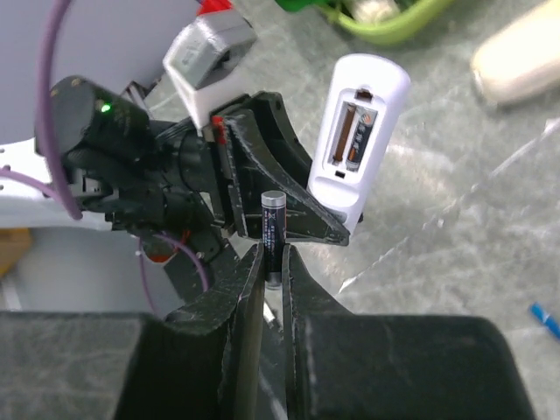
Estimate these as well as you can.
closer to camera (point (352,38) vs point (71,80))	Point (71,80)
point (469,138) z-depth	17 inches
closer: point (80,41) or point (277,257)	Point (277,257)
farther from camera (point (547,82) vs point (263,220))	Point (547,82)
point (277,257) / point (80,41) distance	25 inches
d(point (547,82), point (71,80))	17 inches
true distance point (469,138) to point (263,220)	15 inches
